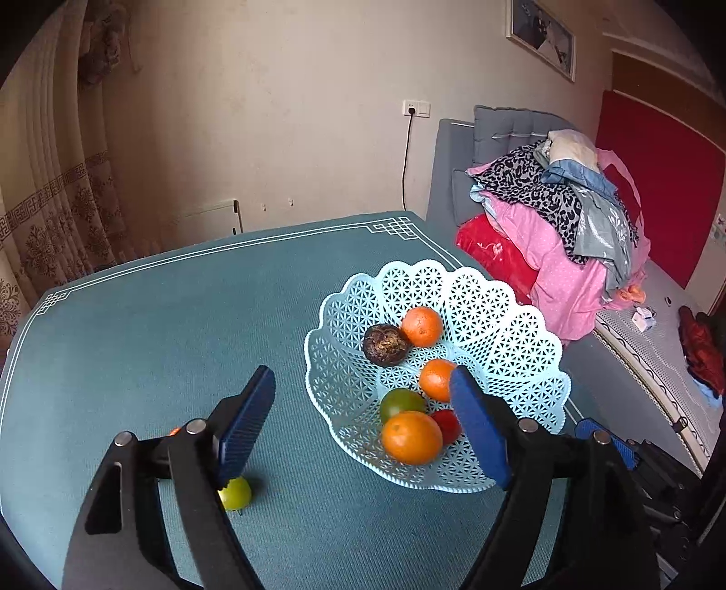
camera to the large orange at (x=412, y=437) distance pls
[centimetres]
The large orange at (x=412, y=437) sits about 15.3 cm away.
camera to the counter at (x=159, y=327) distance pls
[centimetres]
The counter at (x=159, y=327) sits about 26.3 cm away.
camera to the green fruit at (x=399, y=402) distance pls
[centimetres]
The green fruit at (x=399, y=402) sits about 19.1 cm away.
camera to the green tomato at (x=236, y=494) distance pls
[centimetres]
The green tomato at (x=236, y=494) sits about 13.8 cm away.
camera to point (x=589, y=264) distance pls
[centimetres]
Point (x=589, y=264) sits about 82.1 cm away.
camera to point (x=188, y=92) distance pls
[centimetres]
Point (x=188, y=92) sits about 77.3 cm away.
